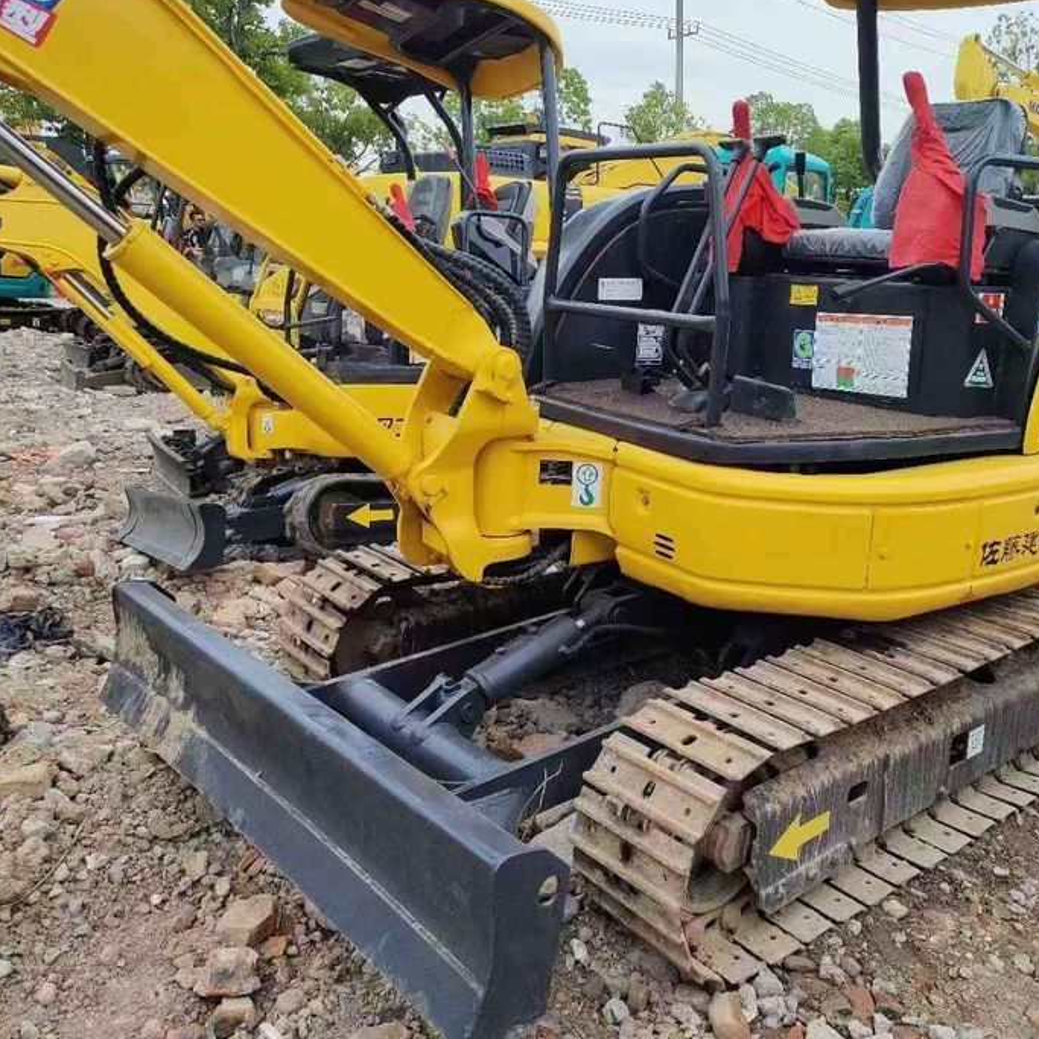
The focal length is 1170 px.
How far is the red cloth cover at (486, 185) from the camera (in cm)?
542.6
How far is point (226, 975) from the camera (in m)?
2.805
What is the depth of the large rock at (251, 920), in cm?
298.8
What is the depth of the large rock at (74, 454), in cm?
832.0
